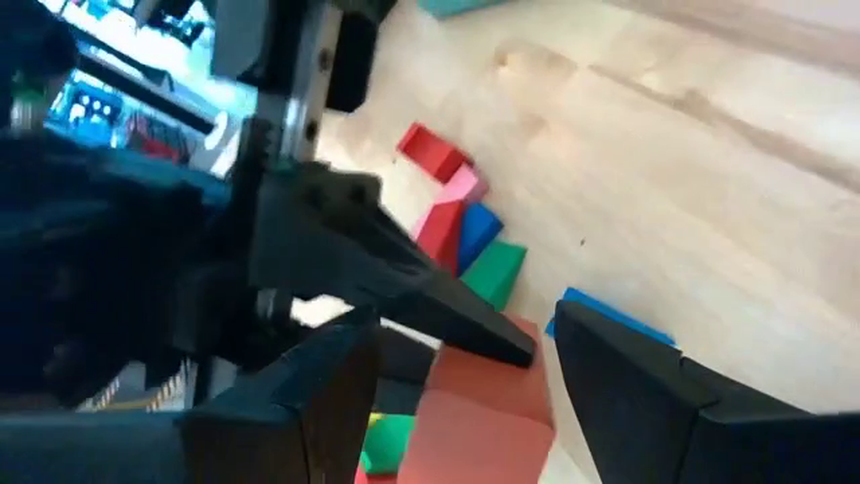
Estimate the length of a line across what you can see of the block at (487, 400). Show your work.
Actual size: about 3.0 cm
Opposite edges: (419, 400), (547, 400)
Size in pixels = 547 - 419 = 128 px
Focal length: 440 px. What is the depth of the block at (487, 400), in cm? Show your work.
Depth = focal length * actual size / size in pixels = 440 * 3.0 / 128 = 10.3 cm
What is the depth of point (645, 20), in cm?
29.5
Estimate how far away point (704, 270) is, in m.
0.224
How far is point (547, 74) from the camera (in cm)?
33.4
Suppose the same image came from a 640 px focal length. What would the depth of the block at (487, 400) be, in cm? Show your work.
Depth = focal length * actual size / size in pixels = 640 * 3.0 / 128 = 15.0 cm
